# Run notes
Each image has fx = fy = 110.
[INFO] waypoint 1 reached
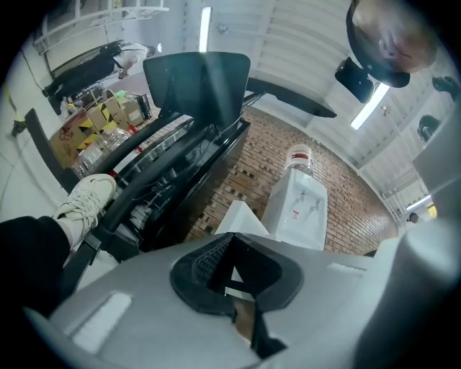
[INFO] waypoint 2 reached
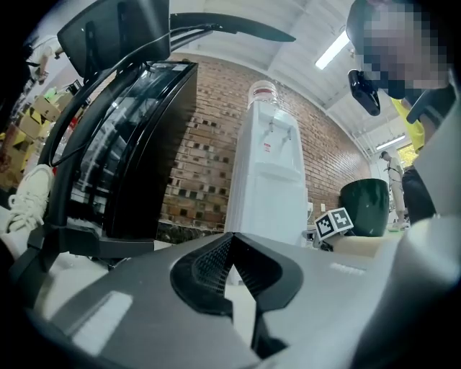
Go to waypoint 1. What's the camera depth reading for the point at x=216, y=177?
0.631 meters
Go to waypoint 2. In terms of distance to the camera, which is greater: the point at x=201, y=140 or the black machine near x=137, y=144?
the point at x=201, y=140
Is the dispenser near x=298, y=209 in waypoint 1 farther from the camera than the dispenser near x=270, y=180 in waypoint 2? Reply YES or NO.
YES
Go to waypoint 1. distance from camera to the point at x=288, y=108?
1.739 meters
